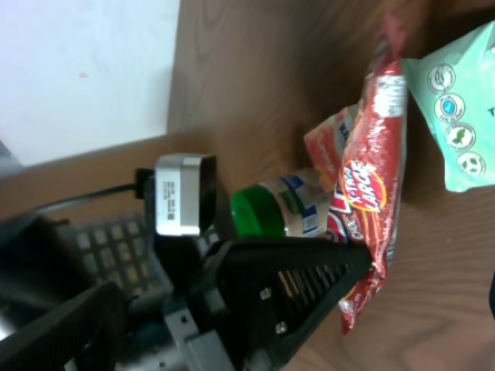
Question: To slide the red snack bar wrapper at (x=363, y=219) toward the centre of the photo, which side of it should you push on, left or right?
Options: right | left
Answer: right

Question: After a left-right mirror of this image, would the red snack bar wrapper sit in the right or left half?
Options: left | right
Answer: left

